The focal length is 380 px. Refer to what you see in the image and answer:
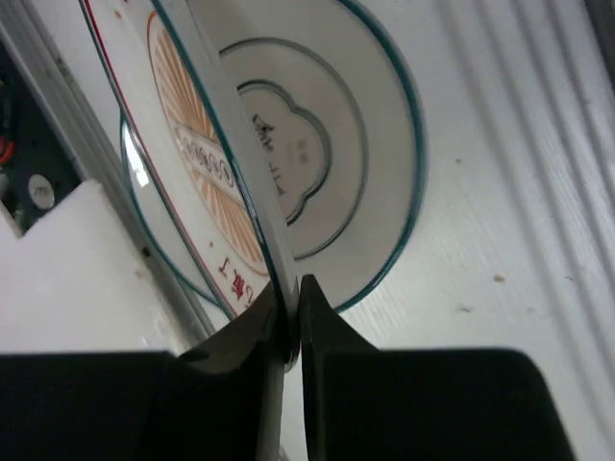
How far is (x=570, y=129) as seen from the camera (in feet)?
0.593

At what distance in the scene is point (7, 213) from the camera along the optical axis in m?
0.349

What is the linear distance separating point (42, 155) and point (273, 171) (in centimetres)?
21.2

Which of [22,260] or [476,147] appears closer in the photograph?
[476,147]

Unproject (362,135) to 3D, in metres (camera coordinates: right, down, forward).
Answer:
(0.030, -0.055, 0.216)

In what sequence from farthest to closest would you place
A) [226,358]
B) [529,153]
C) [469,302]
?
[469,302] > [529,153] > [226,358]

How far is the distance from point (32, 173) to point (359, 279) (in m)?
0.291

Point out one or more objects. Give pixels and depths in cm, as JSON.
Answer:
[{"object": "teal-rimmed white plate", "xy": [365, 144], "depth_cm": 21.7}]

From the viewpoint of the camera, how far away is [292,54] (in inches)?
8.56

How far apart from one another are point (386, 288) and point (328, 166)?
84 millimetres

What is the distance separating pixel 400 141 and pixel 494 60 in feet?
0.193

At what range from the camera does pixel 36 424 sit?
1.18 inches

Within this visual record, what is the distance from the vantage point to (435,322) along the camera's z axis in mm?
232

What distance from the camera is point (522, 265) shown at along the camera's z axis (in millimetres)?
205

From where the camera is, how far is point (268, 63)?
223 millimetres

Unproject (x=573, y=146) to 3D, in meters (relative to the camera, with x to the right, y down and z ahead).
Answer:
(0.128, -0.042, 0.182)

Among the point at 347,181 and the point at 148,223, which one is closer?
the point at 347,181

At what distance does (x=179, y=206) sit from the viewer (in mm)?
250
